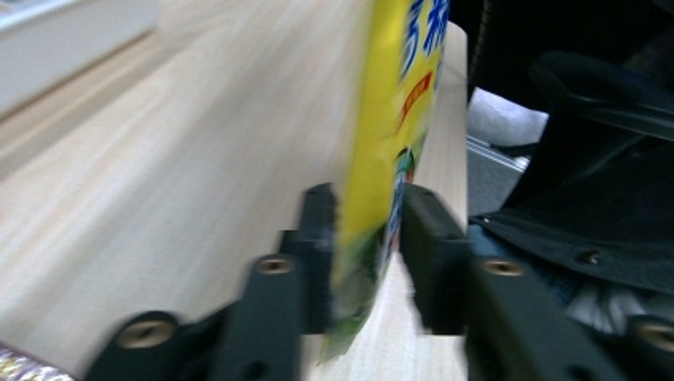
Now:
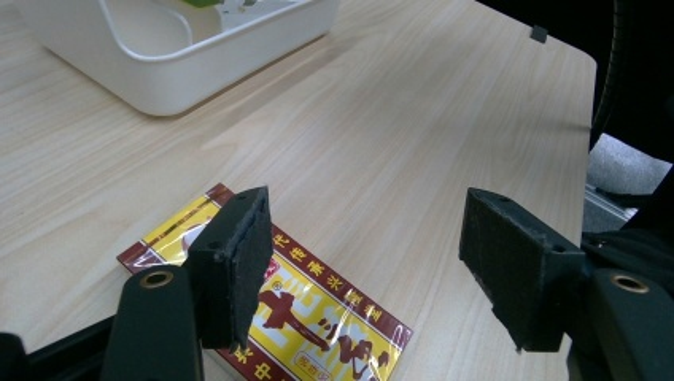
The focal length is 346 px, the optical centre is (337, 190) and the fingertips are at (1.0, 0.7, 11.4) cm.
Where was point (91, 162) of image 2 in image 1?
out of view
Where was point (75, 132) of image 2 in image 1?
out of view
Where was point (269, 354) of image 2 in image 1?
out of view
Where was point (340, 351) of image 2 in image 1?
out of view
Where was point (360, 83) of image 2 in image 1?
[199, 92]
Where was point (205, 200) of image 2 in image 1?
out of view
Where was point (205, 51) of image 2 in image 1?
out of view
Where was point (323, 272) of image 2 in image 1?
out of view
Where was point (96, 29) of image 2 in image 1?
out of view
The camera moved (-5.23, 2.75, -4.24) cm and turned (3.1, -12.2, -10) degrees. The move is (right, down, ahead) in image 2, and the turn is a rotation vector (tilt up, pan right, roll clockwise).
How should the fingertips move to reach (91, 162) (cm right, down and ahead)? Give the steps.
Match in image 1: out of view, so can't triangulate
Estimated depth ≈ 19.7 cm
Right of the camera = (x − centre x) × depth / focal length = (91 − 337) × 19.7 / 346 = -14.0 cm
Down from the camera = (y − centre y) × depth / focal length = (162 − 190) × 19.7 / 346 = -1.6 cm
From the fingertips = (right, down, depth) − fingertips = (-14.0, -1.6, 19.7) − (1.0, 0.7, 11.4) = (-15.0, -2.3, 8.3) cm
Between the fingers? no
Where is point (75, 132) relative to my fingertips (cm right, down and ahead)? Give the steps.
Match in image 1: out of view, so can't triangulate
Estimated depth ≈ 20.7 cm
Right of the camera = (x − centre x) × depth / focal length = (75 − 337) × 20.7 / 346 = -15.7 cm
Down from the camera = (y − centre y) × depth / focal length = (132 − 190) × 20.7 / 346 = -3.5 cm
From the fingertips = (right, down, depth) − fingertips = (-15.7, -3.5, 20.7) − (1.0, 0.7, 11.4) = (-16.7, -4.2, 9.3) cm
Between the fingers? no
